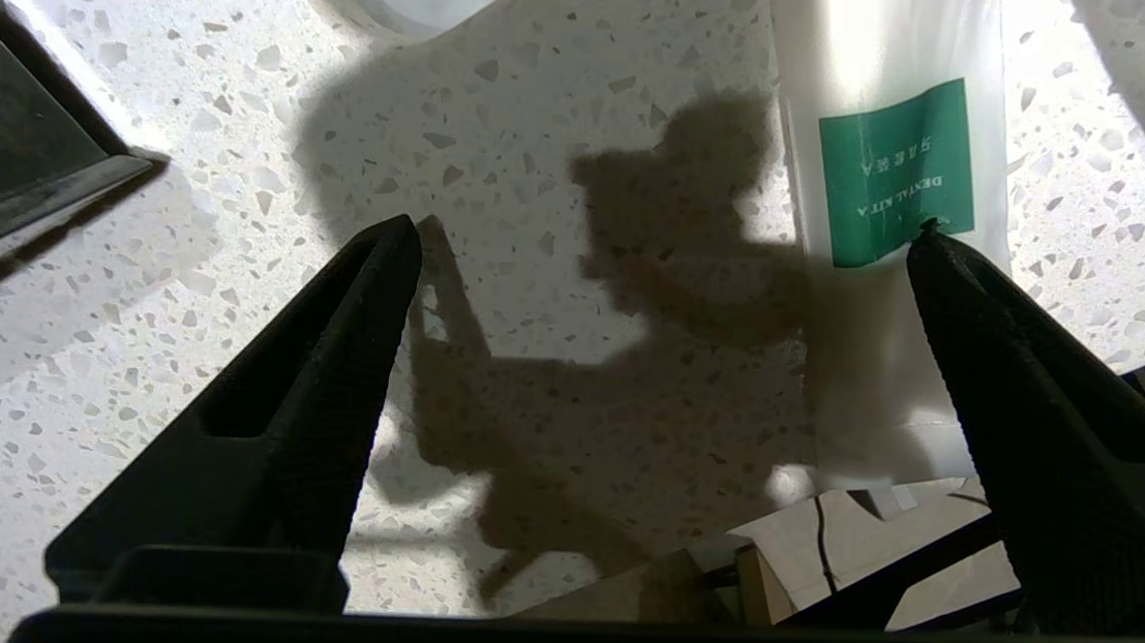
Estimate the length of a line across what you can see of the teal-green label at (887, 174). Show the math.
Actual span ≈ 2.7 cm
Endpoints: (825, 180), (970, 167)
Span in pixels = √((970 − 825)² + (180 − 167)²) = 146 px
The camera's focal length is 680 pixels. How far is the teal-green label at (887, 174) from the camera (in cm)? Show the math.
Depth = focal length × actual span ÷ span in pixels = 680 × 2.7 ÷ 146 = 12.6 cm
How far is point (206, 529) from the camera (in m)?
0.06
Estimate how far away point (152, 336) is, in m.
0.15
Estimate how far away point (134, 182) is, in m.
0.14
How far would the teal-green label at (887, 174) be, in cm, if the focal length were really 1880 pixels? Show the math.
Depth = focal length × actual span ÷ span in pixels = 1880 × 2.7 ÷ 146 = 34.8 cm
